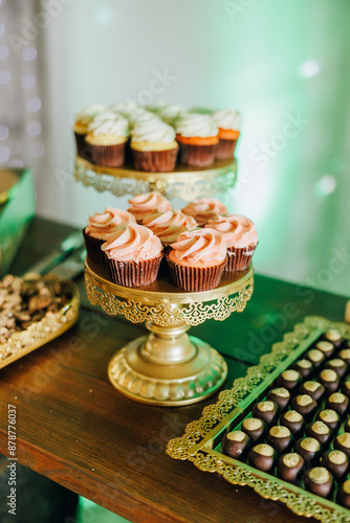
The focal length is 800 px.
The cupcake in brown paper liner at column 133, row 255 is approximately 7.0 centimetres in width.
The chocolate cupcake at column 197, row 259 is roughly 6.6 centimetres across.
